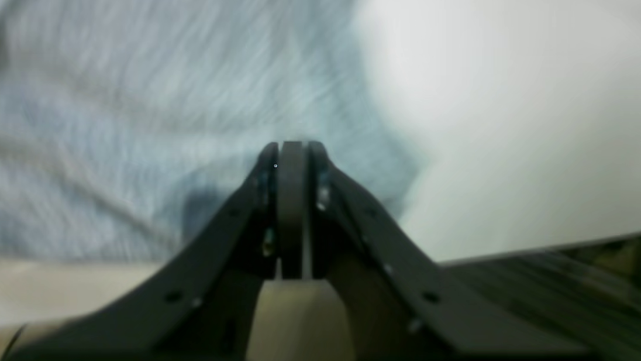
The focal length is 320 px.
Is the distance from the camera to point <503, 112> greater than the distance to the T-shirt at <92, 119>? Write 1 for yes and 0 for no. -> 1
